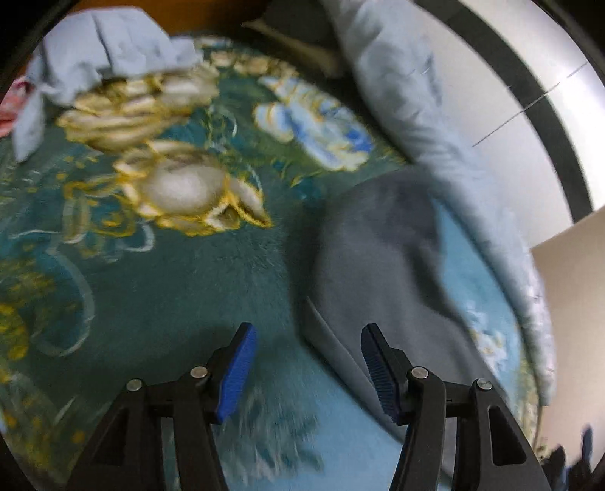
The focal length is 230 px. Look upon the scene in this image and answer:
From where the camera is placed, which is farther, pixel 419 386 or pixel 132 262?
pixel 132 262

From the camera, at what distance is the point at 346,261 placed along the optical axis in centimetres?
17.4

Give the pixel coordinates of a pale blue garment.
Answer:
(102, 49)

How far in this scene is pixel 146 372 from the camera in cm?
9.0

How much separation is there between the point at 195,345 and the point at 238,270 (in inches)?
2.09

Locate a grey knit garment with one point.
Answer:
(378, 272)

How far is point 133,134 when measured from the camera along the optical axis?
124 millimetres

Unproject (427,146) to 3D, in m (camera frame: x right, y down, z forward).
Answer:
(0.202, -0.199, 0.314)

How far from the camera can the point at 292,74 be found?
28.0 cm

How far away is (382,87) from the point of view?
0.900ft

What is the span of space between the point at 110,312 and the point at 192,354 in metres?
0.053

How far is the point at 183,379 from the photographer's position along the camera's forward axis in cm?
6.8

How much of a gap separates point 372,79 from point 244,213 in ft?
1.047

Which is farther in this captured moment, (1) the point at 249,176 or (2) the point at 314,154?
(2) the point at 314,154

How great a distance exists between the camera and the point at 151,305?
0.345ft

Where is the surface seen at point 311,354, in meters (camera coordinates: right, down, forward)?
(0.003, 0.057, 0.143)

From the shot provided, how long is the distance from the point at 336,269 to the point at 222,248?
0.266ft

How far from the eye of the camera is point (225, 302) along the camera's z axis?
0.129 metres

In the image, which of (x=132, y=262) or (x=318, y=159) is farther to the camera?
(x=318, y=159)
